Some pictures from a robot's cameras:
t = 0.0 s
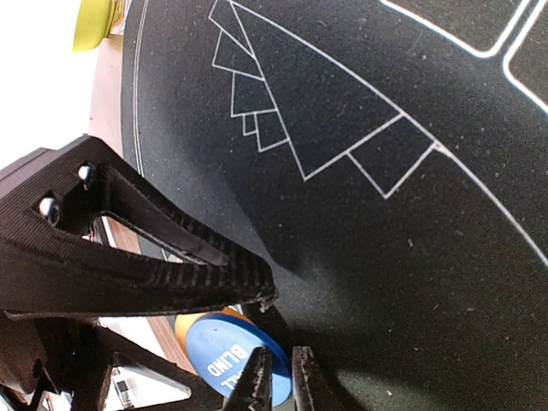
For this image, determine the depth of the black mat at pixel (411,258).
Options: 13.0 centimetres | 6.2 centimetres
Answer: 6.2 centimetres
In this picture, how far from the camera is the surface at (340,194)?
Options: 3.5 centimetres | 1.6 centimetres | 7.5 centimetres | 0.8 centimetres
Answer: 7.5 centimetres
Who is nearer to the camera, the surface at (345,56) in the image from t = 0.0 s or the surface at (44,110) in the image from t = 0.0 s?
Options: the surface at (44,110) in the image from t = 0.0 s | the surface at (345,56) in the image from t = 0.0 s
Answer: the surface at (345,56) in the image from t = 0.0 s
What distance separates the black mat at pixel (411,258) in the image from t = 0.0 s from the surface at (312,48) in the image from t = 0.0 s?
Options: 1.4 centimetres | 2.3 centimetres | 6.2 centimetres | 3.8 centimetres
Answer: 6.2 centimetres
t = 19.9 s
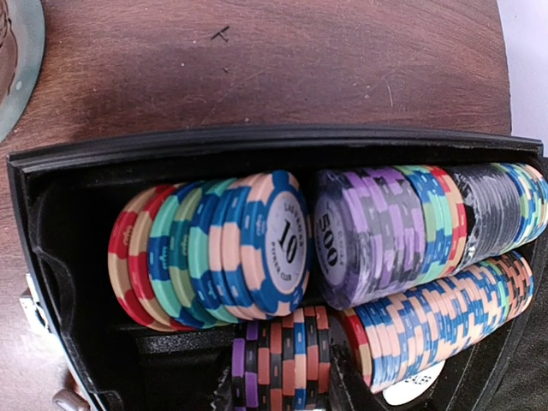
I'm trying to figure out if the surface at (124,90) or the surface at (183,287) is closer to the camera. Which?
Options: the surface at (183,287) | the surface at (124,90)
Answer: the surface at (183,287)
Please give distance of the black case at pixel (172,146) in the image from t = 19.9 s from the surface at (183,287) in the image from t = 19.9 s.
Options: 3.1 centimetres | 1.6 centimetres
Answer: 3.1 centimetres
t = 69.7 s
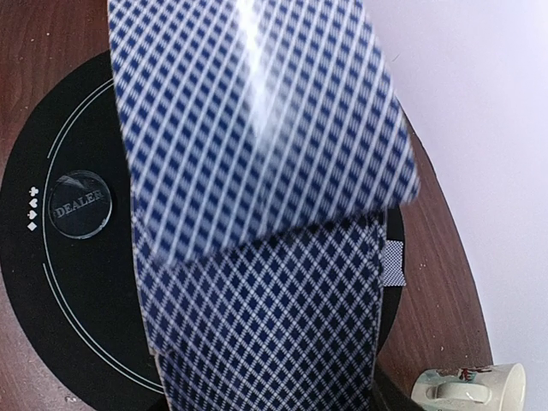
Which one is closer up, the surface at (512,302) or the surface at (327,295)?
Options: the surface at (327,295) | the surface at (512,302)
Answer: the surface at (327,295)
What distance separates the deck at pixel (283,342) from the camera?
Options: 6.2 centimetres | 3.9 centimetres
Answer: 6.2 centimetres
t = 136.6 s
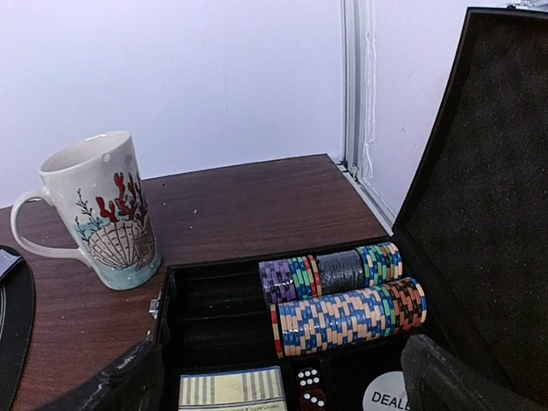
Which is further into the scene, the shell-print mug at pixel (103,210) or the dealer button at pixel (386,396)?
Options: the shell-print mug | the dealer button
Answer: the shell-print mug
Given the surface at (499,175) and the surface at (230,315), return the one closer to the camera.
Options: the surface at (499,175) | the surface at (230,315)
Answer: the surface at (499,175)
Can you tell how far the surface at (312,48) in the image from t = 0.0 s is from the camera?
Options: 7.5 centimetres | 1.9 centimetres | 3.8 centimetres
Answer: 7.5 centimetres
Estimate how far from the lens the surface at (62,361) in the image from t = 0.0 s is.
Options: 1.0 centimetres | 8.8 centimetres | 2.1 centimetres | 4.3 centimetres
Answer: 8.8 centimetres
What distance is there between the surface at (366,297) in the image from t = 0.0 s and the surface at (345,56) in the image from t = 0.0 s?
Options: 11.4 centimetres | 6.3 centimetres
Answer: 6.3 centimetres
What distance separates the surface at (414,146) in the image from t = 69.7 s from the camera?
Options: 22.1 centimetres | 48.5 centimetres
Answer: 48.5 centimetres
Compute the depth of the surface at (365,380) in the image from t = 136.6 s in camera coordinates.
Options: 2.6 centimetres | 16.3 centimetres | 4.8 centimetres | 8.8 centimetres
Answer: 16.3 centimetres
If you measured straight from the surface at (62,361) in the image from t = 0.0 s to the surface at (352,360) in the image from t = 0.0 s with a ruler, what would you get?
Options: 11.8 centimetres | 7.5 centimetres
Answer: 11.8 centimetres
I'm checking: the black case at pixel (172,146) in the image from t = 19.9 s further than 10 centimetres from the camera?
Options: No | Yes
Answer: No
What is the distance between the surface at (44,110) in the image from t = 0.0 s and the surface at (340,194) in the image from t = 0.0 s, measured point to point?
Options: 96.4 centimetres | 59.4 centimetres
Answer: 59.4 centimetres
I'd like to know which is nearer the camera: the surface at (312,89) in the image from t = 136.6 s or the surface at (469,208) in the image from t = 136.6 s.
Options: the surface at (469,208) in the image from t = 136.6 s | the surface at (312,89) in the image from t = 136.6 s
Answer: the surface at (469,208) in the image from t = 136.6 s
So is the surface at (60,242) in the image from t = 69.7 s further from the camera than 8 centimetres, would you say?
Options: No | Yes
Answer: Yes
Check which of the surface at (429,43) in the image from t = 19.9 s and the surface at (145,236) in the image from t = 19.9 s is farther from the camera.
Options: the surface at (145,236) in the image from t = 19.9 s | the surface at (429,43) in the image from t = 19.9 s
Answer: the surface at (429,43) in the image from t = 19.9 s
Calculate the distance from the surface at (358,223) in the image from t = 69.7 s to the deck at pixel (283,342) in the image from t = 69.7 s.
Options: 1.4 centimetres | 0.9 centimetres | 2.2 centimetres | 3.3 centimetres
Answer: 3.3 centimetres
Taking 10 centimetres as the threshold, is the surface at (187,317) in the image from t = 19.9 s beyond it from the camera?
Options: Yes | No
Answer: No
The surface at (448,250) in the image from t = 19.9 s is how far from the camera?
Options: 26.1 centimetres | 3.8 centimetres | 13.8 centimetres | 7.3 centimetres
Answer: 7.3 centimetres
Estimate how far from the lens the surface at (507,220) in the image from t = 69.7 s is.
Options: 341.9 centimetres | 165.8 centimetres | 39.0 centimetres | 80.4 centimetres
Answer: 39.0 centimetres
